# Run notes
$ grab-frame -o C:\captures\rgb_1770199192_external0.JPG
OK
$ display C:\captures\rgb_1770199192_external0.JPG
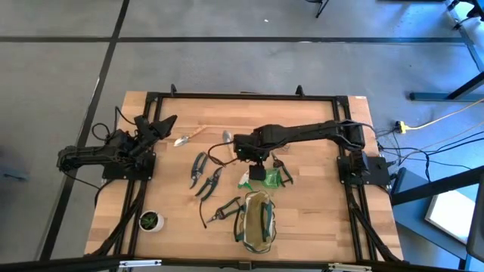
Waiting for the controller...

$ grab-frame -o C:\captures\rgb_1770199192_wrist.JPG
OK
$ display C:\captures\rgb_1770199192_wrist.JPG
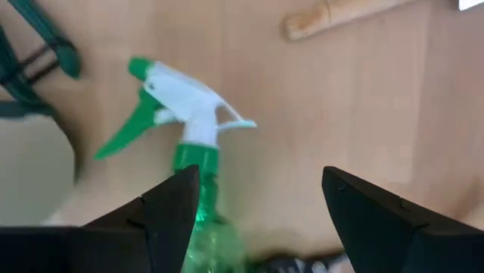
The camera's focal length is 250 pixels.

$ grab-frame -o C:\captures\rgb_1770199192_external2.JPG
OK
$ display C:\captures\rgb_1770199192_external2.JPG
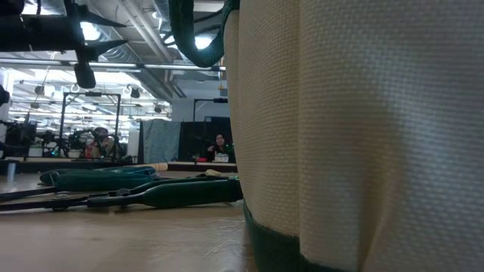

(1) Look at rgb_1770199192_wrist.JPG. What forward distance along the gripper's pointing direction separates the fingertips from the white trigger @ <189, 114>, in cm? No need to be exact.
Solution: 5 centimetres
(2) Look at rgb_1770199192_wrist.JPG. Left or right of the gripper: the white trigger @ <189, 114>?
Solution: left
